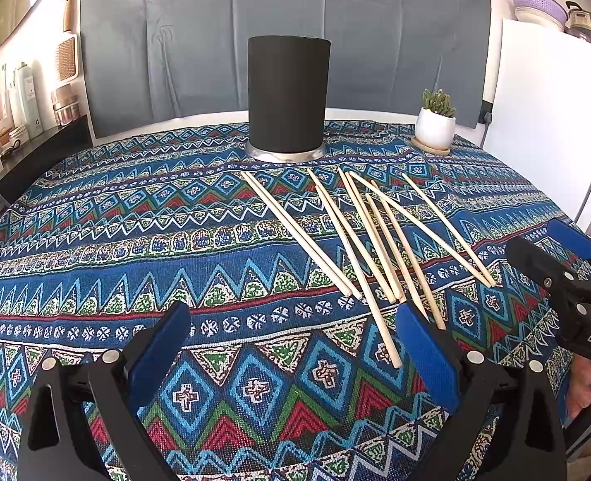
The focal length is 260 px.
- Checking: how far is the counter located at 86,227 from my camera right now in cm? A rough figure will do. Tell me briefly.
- From the lens, the counter located at 86,227 is about 20 cm away.
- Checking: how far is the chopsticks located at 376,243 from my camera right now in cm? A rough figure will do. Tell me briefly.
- From the lens, the chopsticks located at 376,243 is about 19 cm away.
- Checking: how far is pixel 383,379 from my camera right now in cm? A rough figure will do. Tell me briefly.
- From the lens, pixel 383,379 is about 12 cm away.
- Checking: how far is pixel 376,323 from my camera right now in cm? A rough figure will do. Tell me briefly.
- From the lens, pixel 376,323 is about 15 cm away.
